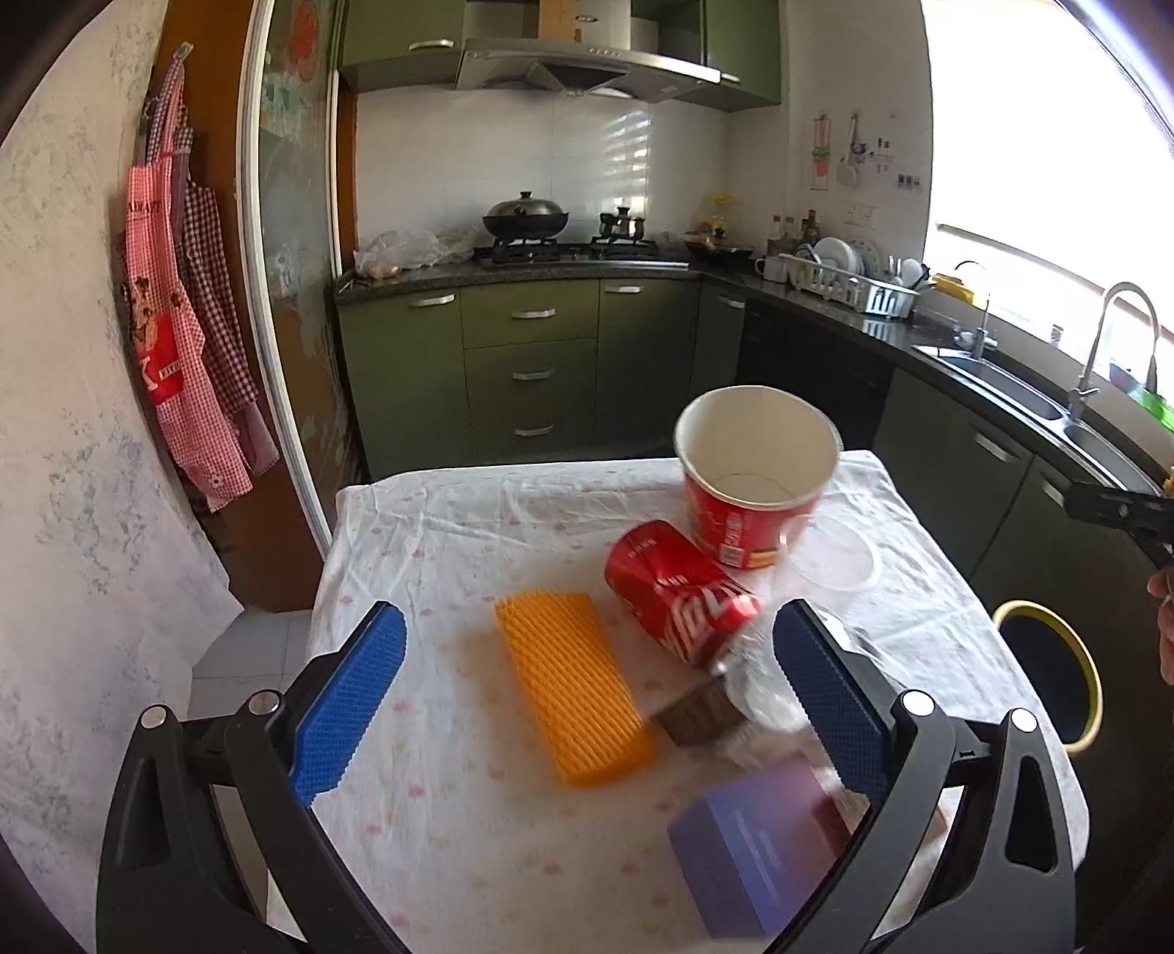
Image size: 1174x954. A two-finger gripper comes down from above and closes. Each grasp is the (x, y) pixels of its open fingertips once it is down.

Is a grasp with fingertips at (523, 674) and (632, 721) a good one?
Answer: No

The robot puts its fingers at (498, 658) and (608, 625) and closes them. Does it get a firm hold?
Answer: Yes

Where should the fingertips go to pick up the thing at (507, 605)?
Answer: [[506, 701], [631, 670]]

